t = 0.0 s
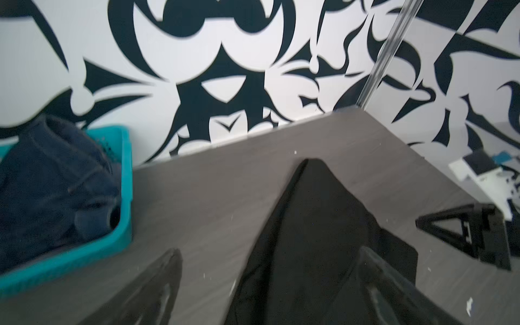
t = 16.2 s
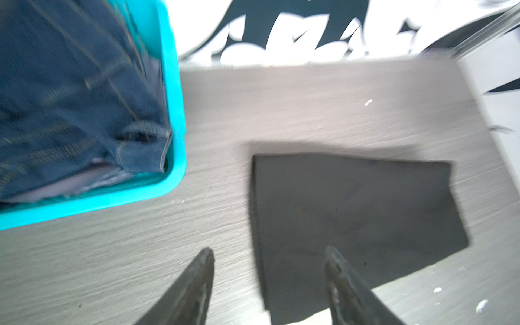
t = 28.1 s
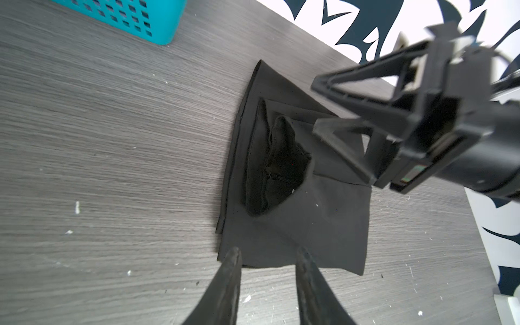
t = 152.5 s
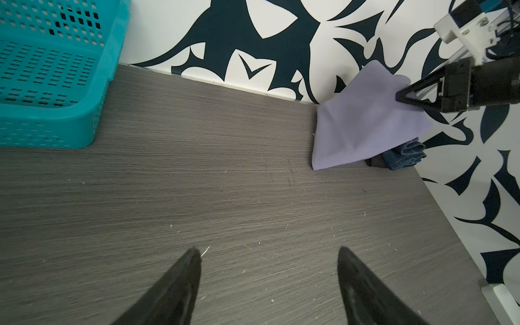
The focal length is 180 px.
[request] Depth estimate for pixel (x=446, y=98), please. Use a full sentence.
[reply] The z-distance from the camera to pixel (x=446, y=98) is 0.270m.
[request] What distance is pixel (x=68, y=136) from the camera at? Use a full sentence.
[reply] The distance between the lens and pixel (x=68, y=136) is 0.215m.
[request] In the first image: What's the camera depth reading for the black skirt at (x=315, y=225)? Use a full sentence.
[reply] The range from the camera to the black skirt at (x=315, y=225) is 0.417m.
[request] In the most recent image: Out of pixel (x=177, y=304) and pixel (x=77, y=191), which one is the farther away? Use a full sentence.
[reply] Ranking pixel (x=177, y=304) and pixel (x=77, y=191) by depth, the farther comes out as pixel (x=77, y=191).
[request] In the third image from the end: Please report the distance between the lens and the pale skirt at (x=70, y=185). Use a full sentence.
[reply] The distance from the camera to the pale skirt at (x=70, y=185) comes out to 0.208m.
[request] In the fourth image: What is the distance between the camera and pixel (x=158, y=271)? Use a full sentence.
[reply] From where the picture was taken, pixel (x=158, y=271) is about 0.220m away.
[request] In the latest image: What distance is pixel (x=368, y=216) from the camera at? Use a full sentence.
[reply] Looking through the camera, pixel (x=368, y=216) is about 0.407m away.
